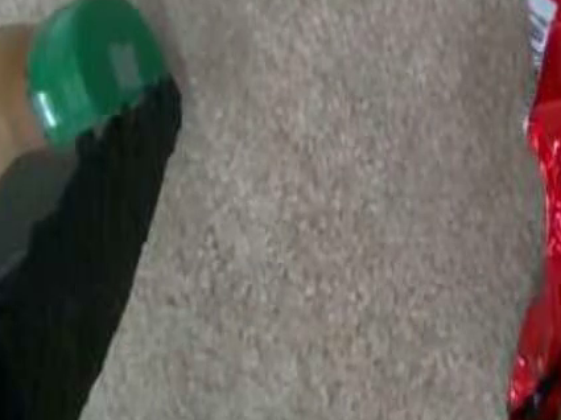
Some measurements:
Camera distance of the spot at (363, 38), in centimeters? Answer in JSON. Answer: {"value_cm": 19.7}
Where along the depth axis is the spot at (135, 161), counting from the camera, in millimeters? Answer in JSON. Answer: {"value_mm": 117}
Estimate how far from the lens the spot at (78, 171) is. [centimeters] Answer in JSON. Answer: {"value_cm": 10.0}
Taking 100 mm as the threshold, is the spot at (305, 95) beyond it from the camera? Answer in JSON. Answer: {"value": true}
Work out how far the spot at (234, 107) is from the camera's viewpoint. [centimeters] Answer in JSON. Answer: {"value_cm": 22.0}
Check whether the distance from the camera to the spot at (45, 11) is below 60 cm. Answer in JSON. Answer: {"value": true}
